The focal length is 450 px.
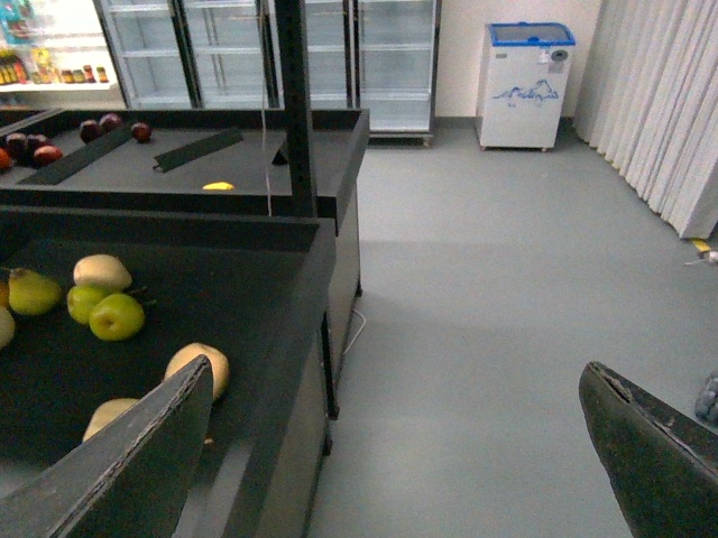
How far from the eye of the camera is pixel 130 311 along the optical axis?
2.296 feet

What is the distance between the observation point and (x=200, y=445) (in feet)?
0.306

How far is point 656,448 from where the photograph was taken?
7.6 cm

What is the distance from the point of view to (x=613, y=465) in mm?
88

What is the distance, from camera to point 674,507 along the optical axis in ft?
0.241

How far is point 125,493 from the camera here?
0.069 m

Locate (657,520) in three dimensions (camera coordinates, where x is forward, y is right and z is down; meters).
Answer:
(0.077, 0.052, 0.043)

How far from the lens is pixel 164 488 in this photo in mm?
79

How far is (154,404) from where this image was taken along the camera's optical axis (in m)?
0.081

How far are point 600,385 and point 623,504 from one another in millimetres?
23

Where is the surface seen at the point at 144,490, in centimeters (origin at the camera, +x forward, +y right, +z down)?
(7.4, -3.6, 3.6)

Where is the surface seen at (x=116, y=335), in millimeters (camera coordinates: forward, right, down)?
(689, -378, 95)

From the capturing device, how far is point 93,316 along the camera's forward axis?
0.689 meters
